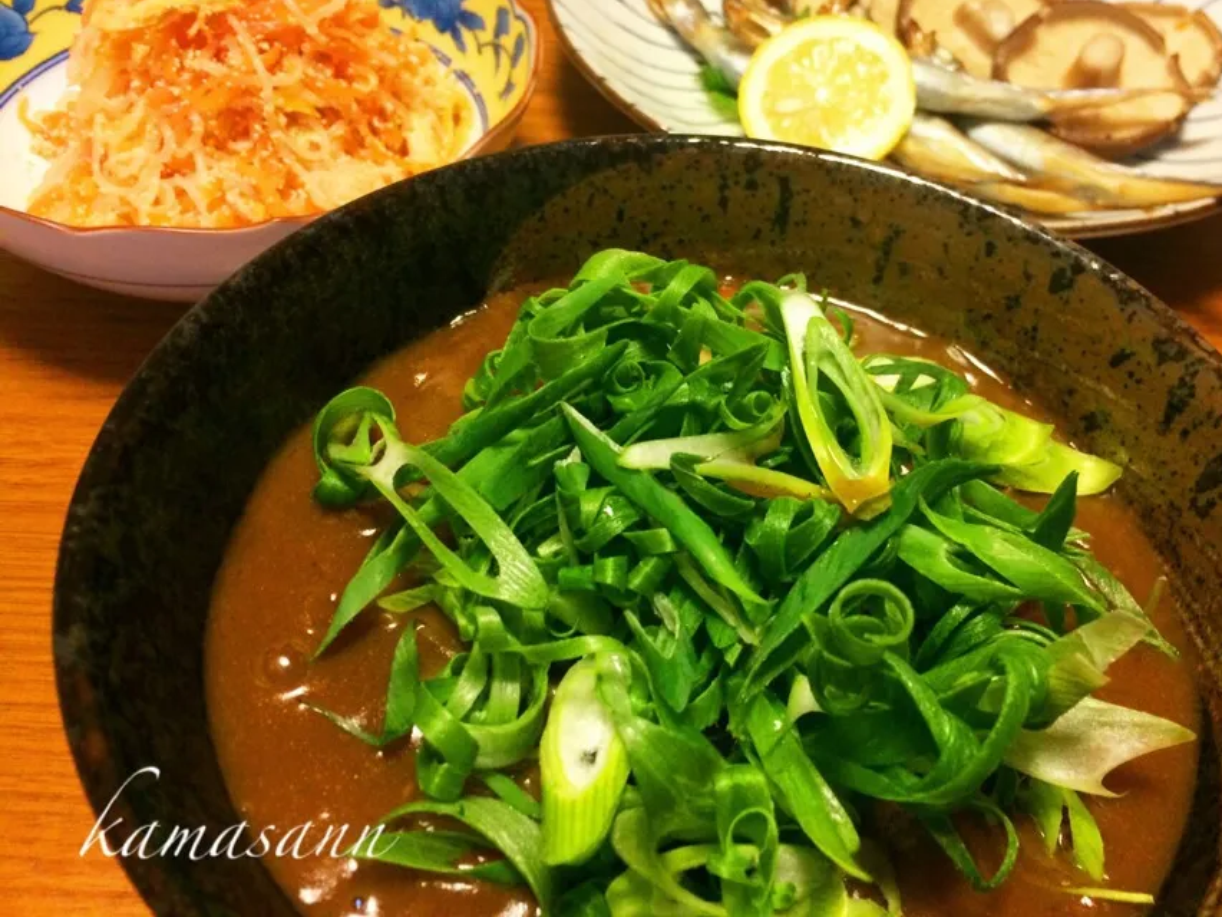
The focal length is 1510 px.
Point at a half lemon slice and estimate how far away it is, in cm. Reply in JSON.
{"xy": [829, 88], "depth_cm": 41.6}
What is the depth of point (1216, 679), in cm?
29.5
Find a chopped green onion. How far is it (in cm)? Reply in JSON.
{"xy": [580, 769], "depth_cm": 25.8}
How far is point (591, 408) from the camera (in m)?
0.295
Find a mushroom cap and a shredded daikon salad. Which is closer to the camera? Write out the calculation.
Mushroom cap: pixel (1099, 65), depth ≈ 44.4 cm
Shredded daikon salad: pixel (237, 96), depth ≈ 36.7 cm
Depths: 36.7 < 44.4
Answer: shredded daikon salad
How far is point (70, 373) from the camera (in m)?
0.348
